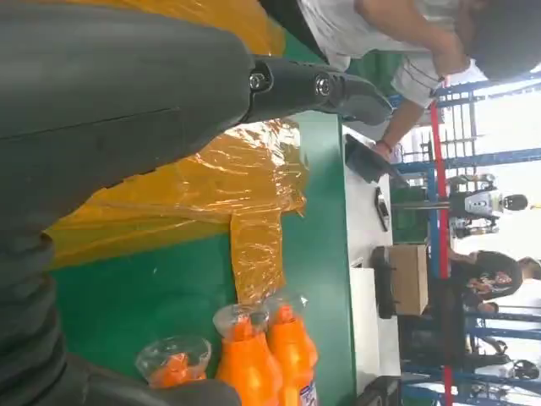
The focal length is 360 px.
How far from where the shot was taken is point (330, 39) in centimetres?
90.9

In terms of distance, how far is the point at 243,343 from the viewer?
38.8cm

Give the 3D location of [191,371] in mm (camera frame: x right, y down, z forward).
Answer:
(-65, 140, 306)

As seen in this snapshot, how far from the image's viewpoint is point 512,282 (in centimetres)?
212.0

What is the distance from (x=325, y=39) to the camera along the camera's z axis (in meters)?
0.92

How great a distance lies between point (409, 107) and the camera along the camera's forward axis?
0.98m

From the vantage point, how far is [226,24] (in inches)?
17.84

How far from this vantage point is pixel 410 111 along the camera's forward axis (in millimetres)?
981

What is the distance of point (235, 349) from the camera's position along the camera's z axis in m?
0.39

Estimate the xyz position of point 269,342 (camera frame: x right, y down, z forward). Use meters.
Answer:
(-0.001, 0.176, 0.458)
